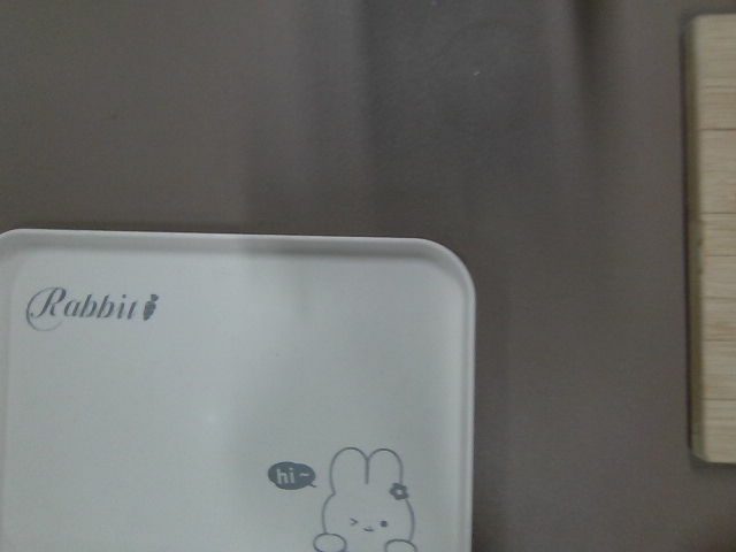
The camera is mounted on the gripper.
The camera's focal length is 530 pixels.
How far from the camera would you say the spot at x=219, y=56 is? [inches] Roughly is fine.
About 13 in
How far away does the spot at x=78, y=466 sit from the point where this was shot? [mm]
About 322 mm
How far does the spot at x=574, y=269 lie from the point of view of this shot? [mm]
About 297 mm
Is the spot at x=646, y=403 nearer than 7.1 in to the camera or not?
No
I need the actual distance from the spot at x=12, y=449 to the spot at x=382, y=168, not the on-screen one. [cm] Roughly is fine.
About 28 cm
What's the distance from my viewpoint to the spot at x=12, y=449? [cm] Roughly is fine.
About 33 cm
